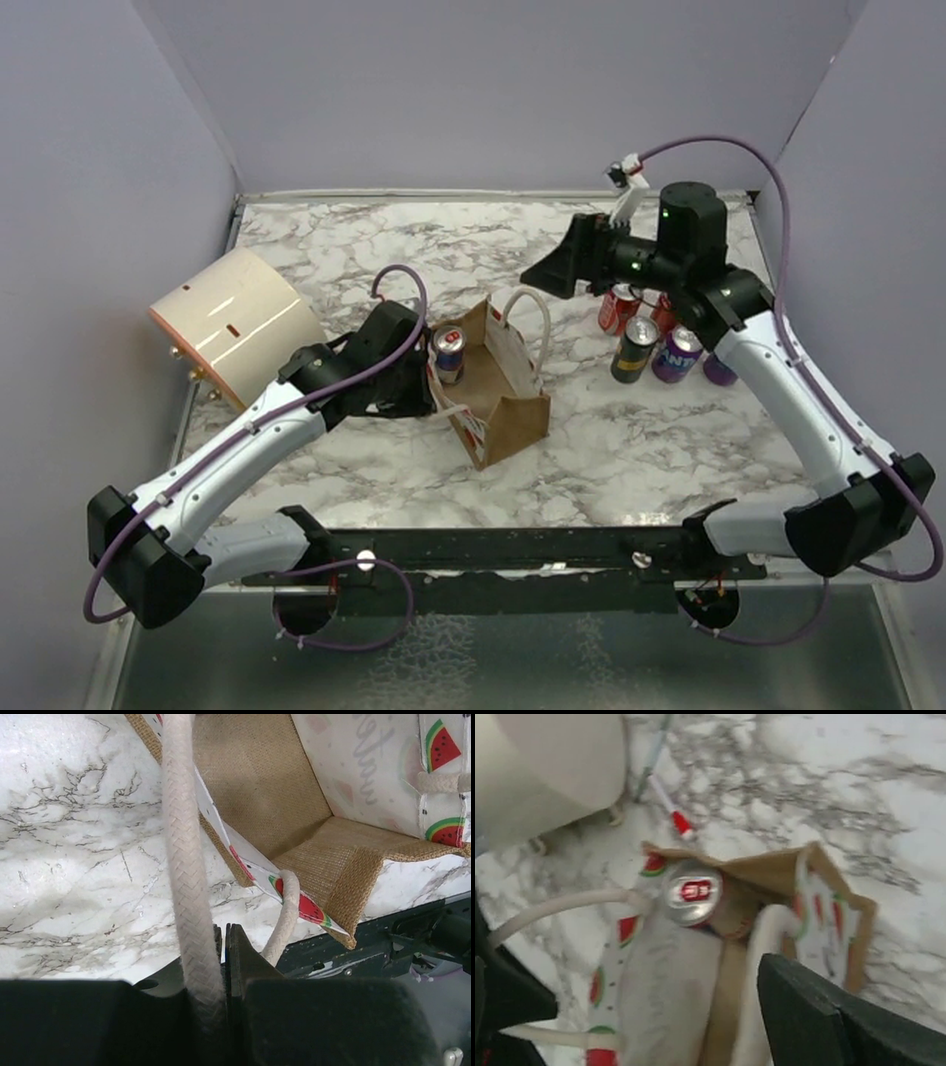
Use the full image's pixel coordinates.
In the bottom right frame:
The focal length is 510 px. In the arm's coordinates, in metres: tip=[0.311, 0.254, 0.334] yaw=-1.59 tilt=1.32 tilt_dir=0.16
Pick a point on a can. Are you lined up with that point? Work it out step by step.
Can: pixel (692, 893)
Going straight down, the gripper lands at: (863, 1045)
Gap right in the image ≈ -0.073 m
Gap up in the image ≈ 0.102 m
Image right, in the arm's axes = (cos(yaw), sin(yaw)) = (cos(-1.59), sin(-1.59)) = (-0.019, -1.000)
Image up, in the arm's axes = (-sin(yaw), cos(yaw)) = (1.000, -0.019)
Move = gap right * image right + gap up * image up = -0.073 * (-0.019, -1.000) + 0.102 * (1.000, -0.019) = (0.103, 0.071) m
Target = tip + move = (0.311, 0.254) + (0.103, 0.071) = (0.414, 0.325) m
Length of the move = sqrt(0.103^2 + 0.071^2) = 0.125 m
Lined up (within 0.02 m)? 0.125 >= 0.02, so no
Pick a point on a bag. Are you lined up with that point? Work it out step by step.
Bag: pixel (669, 1039)
Going straight down, the gripper lands at: (863, 1045)
Gap right in the image ≈ -0.140 m
Gap up in the image ≈ 0.010 m
Image right, in the arm's axes = (cos(yaw), sin(yaw)) = (cos(-1.59), sin(-1.59)) = (-0.019, -1.000)
Image up, in the arm's axes = (-sin(yaw), cos(yaw)) = (1.000, -0.019)
Move = gap right * image right + gap up * image up = -0.140 * (-0.019, -1.000) + 0.010 * (1.000, -0.019) = (0.013, 0.140) m
Target = tip + move = (0.311, 0.254) + (0.013, 0.140) = (0.324, 0.394) m
Length of the move = sqrt(0.013^2 + 0.140^2) = 0.141 m
Lined up (within 0.02 m)? 0.141 >= 0.02, so no
